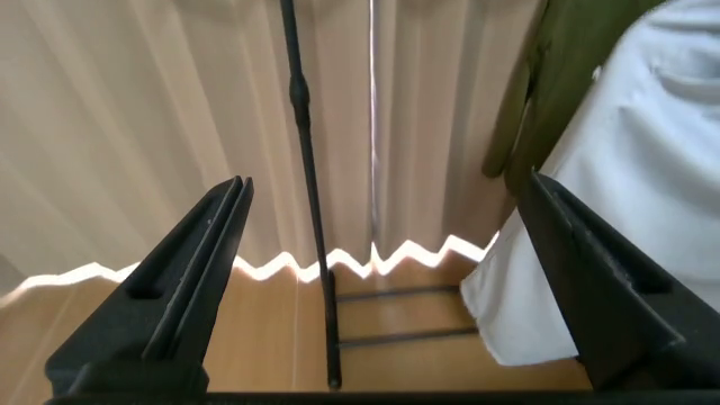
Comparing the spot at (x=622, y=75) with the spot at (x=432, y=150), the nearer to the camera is the spot at (x=622, y=75).
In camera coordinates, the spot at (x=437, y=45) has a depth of 85.1 cm.
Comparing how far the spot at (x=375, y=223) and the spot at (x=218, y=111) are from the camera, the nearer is the spot at (x=218, y=111).
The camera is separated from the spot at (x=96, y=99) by 86.8 cm.
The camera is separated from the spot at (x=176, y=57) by 81.8 cm.
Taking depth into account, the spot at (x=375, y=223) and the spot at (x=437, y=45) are 58.6 cm apart.
